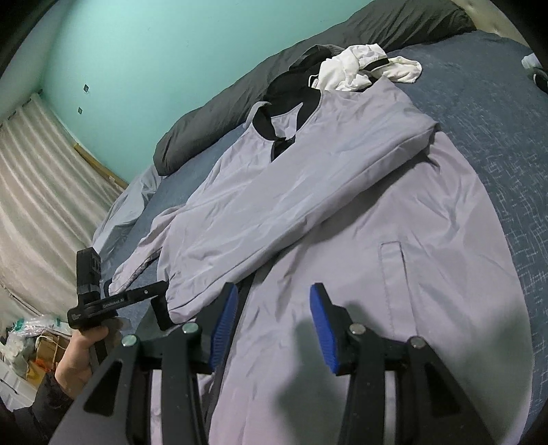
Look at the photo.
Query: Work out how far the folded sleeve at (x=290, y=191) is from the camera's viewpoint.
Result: 0.240 m
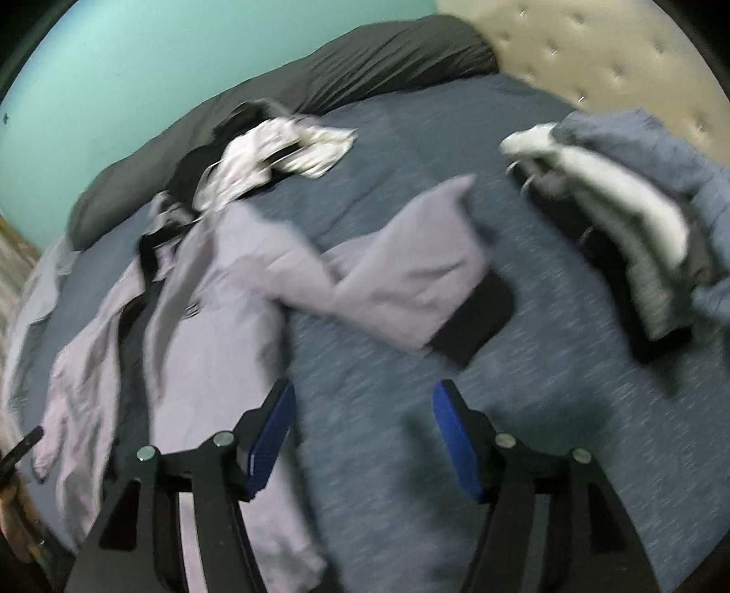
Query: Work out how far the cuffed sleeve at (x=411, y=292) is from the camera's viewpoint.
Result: 0.192 m
